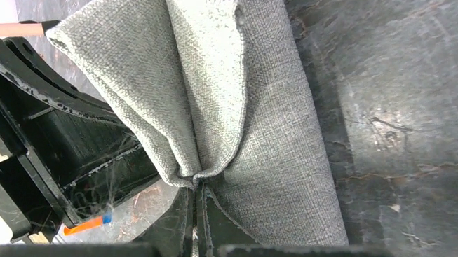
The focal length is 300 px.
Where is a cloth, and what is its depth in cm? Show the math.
Position in the image: (183, 51)
Edges: (158, 169), (298, 55)
Apparent span = sqrt((298 - 158)**2 + (169 - 55)**2) = 181 px
Physical span ~ 7.4 cm
Distance = focal length * physical span / apparent span = 300 * 7.4 / 181 = 12.3 cm
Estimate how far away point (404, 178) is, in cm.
10.4
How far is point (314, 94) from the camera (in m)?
0.13
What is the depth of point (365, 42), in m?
0.11
